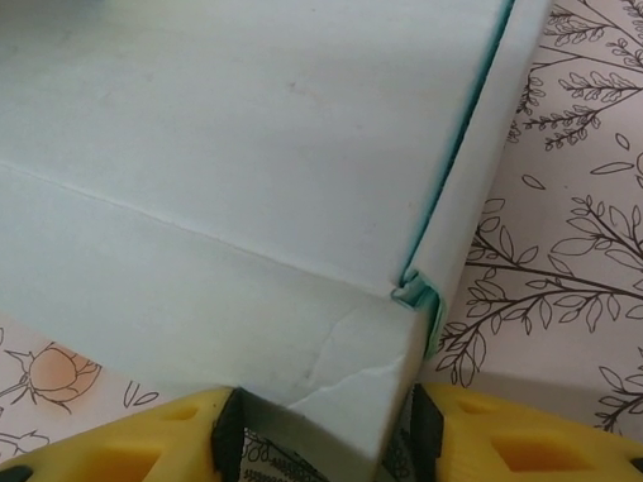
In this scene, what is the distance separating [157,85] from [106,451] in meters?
0.065

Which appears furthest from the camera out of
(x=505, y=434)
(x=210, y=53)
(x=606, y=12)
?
(x=606, y=12)

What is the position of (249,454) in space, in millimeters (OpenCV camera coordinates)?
(-14, 43, 101)

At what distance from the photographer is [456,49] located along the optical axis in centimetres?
8.8

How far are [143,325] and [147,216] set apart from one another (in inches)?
0.96

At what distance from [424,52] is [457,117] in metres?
0.015

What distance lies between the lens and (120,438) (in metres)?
0.071

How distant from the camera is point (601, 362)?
9.6 centimetres

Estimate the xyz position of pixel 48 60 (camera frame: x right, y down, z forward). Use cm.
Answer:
(-5.8, -3.9, 10.3)

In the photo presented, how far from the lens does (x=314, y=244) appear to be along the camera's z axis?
0.254 feet

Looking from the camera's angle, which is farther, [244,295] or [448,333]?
[448,333]

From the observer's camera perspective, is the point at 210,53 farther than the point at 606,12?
No

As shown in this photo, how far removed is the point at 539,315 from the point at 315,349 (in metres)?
0.051

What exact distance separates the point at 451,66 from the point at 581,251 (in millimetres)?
50

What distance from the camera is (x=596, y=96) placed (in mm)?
122

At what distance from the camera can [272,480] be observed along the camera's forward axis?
0.098 m

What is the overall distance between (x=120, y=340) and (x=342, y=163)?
6.0 centimetres

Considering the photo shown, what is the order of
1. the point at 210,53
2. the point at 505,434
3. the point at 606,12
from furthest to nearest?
the point at 606,12 > the point at 210,53 > the point at 505,434

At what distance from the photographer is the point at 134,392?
11.1cm

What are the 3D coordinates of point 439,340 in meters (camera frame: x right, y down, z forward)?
(0.025, 0.021, 0.103)

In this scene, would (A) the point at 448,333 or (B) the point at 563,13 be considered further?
(B) the point at 563,13

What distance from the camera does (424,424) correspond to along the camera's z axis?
0.086 metres

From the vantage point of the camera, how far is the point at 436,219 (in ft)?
0.255
